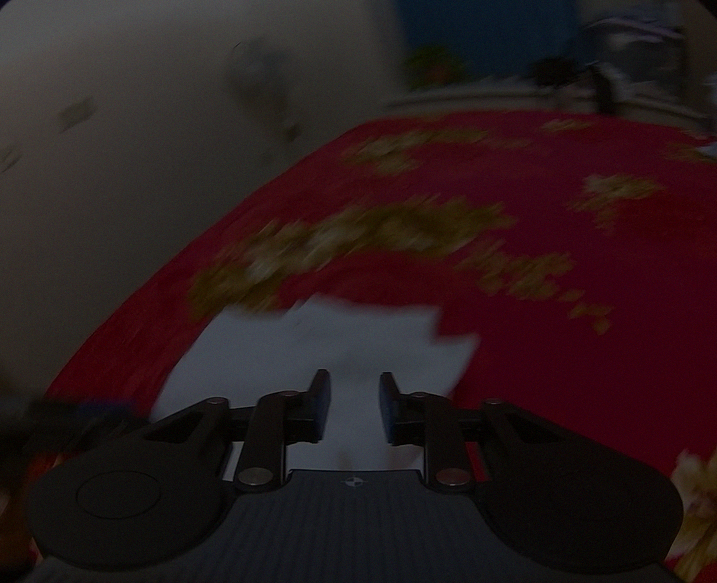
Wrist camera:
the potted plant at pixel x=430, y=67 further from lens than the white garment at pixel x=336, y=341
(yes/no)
Yes.

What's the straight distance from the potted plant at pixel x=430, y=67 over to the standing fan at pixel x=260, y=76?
Roughly 106.7cm.

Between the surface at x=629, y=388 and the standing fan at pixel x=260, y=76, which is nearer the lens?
The surface at x=629, y=388.

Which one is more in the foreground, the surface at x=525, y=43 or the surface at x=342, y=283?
The surface at x=342, y=283.

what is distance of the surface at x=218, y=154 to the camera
Roughly 167.3cm.

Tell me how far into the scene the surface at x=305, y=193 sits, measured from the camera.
Roughly 77.2cm.

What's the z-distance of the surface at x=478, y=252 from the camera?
Roughly 41.5cm.

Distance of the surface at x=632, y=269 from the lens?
Roughly 31.4cm.

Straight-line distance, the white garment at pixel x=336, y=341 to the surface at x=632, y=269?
Roughly 37.2cm.

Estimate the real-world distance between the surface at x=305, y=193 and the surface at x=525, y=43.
Roughly 210.6cm.

